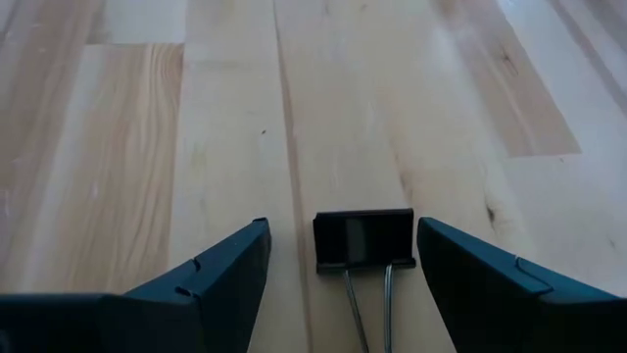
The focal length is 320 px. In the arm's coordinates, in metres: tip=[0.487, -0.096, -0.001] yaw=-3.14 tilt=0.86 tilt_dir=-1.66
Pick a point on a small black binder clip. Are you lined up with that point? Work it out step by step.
Small black binder clip: at (363, 238)
Where the gripper would land if lowered straight down: (344, 234)
Error right in the picture: about 0.004 m
Error up in the picture: about -0.004 m
Picture right, in the arm's axes = (cos(yaw), sin(yaw)) = (cos(-3.14), sin(-3.14)) = (-1.000, -0.002)
Picture up, in the arm's axes = (-sin(yaw), cos(yaw)) = (0.002, -1.000)
Move = error right * picture right + error up * picture up = 0.004 * (-1.000, -0.002) + (-0.004) * (0.002, -1.000) = (-0.004, 0.004) m
Goal = tip + move = (0.487, -0.096) + (-0.004, 0.004) = (0.483, -0.092) m
Length of the move = sqrt((-0.004)^2 + 0.004^2) = 0.006 m
Lined up (within 0.02 m)? 0.006 < 0.02, so yes
